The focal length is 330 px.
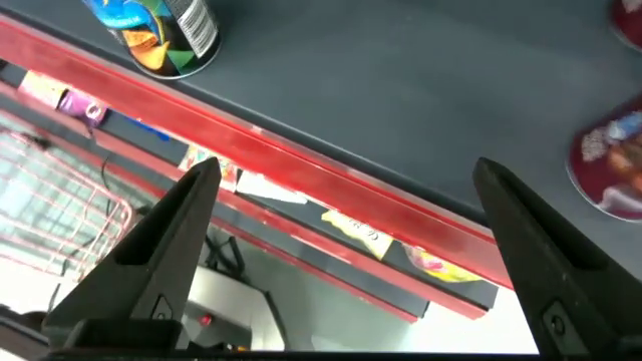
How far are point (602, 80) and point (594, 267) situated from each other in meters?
0.218

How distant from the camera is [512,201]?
0.099 m

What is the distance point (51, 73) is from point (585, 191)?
16.33 inches

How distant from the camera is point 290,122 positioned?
22.1cm

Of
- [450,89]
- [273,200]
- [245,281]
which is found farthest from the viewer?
[245,281]

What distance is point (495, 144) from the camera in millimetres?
213

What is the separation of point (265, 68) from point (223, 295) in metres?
0.805

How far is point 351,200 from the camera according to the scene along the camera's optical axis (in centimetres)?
22.6

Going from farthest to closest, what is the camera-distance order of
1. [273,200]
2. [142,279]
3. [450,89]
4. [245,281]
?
1. [245,281]
2. [273,200]
3. [450,89]
4. [142,279]

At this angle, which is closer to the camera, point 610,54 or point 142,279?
point 142,279

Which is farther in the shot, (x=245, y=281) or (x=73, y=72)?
(x=245, y=281)

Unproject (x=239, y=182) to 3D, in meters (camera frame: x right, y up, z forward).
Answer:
(-0.159, -0.005, 0.654)

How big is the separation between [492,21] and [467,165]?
0.121m

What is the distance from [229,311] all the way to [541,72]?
880 mm

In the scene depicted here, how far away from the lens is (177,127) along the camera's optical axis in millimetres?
257

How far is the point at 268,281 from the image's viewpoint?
1.037 meters

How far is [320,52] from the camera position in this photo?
24.0 centimetres

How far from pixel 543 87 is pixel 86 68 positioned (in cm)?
33.8

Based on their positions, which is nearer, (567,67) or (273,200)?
(567,67)

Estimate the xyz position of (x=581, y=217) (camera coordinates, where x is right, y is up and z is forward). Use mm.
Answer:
(157, -23, 198)

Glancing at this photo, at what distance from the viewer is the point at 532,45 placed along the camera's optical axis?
23.9 centimetres

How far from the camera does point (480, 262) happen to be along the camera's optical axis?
0.705 ft

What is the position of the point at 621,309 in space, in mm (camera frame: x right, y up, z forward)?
(61, -26, 67)
